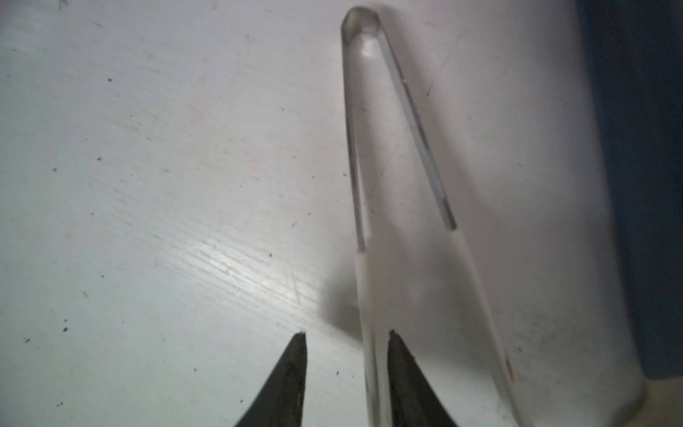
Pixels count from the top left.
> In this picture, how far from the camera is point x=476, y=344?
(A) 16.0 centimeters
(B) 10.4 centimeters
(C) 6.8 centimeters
B
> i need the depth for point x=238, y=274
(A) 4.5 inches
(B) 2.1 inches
A
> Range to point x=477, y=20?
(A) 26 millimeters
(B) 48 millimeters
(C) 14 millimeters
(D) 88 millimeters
D
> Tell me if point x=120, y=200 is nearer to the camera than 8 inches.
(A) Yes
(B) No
A
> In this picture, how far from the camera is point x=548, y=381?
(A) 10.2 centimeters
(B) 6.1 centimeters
A
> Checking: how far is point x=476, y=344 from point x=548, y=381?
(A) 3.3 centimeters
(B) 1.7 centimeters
A
